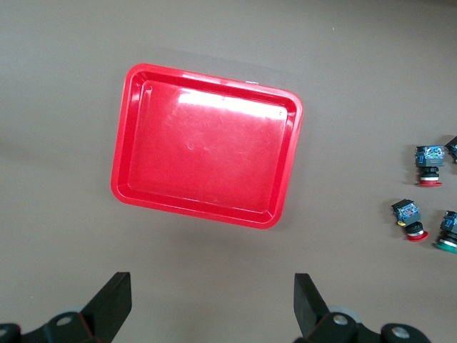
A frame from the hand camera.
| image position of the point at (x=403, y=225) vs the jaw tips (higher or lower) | Higher. |
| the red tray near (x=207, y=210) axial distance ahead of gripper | 36.7cm. |
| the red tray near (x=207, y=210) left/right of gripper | Left. |
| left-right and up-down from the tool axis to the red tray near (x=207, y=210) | Left by 3.5cm, down by 3.9cm. |
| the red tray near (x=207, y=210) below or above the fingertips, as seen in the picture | Above. |
